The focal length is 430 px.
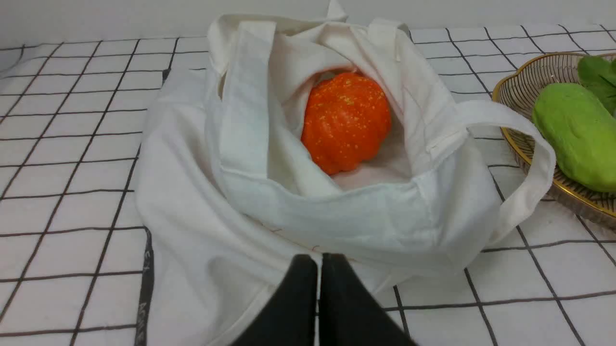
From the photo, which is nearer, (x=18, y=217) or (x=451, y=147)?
(x=451, y=147)

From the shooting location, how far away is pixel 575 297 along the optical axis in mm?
267

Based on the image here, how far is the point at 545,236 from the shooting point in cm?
30.2

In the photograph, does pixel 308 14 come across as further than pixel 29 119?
Yes

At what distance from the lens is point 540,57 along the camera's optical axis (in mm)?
403

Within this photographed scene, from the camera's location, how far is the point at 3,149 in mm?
377

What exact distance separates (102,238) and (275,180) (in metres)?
0.153

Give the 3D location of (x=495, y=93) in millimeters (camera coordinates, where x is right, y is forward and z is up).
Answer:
(157, 369, 72)

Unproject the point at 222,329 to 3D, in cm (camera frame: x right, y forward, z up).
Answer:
(-4.8, 23.6, -8.2)

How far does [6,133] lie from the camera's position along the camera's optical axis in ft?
1.289

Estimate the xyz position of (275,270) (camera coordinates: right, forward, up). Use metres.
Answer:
(-0.020, 0.248, -0.053)

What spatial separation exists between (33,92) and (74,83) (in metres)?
0.039

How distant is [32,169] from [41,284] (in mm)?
123

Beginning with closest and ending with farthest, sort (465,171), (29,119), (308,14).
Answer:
(465,171) < (29,119) < (308,14)

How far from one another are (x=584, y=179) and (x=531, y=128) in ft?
0.312

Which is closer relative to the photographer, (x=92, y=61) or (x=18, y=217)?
(x=18, y=217)

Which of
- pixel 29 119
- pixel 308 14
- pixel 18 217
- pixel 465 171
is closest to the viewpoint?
pixel 465 171

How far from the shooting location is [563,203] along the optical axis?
0.313 meters

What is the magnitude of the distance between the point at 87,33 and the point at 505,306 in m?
0.523

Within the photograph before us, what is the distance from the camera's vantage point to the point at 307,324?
81 mm

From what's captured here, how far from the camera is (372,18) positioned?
21.34 inches

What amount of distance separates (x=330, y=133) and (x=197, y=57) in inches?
10.14

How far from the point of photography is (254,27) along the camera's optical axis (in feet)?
0.936
